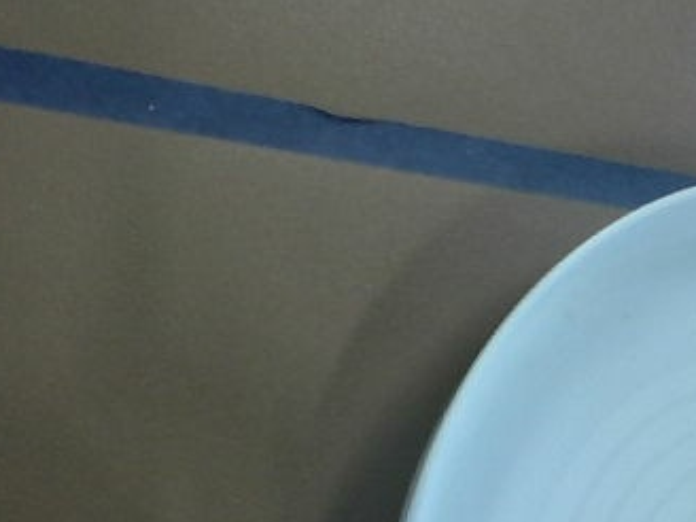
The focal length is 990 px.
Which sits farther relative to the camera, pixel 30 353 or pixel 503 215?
pixel 503 215

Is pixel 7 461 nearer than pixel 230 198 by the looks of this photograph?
Yes

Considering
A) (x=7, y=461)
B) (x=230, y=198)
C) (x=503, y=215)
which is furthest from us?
(x=503, y=215)

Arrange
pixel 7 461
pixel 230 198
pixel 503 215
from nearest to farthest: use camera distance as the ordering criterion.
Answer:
pixel 7 461 → pixel 230 198 → pixel 503 215

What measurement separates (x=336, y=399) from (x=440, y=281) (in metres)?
0.04

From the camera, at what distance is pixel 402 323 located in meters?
0.22

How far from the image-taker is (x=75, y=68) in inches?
7.67

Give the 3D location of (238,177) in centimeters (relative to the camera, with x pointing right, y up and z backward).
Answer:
(-2.3, 1.8, -20.5)

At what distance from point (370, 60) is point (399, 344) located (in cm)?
6.4

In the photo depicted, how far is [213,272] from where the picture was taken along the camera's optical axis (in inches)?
7.93

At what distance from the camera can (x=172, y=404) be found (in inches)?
7.72

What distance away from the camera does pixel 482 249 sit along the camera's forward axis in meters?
0.22

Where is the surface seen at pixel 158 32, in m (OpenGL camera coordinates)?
(-0.040, 0.048, -0.203)

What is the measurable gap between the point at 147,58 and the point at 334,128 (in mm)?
42

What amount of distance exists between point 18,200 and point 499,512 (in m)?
0.12

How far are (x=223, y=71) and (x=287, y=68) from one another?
0.01m

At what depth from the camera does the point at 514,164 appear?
0.23 metres

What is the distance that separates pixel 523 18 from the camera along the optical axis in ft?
0.77

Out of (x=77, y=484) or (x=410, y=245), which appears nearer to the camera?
(x=77, y=484)

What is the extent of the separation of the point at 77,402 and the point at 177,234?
0.124 ft

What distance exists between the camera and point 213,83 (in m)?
0.21

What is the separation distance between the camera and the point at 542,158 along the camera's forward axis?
0.751 feet

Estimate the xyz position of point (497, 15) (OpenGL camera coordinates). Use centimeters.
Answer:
(3.5, 5.8, -23.1)
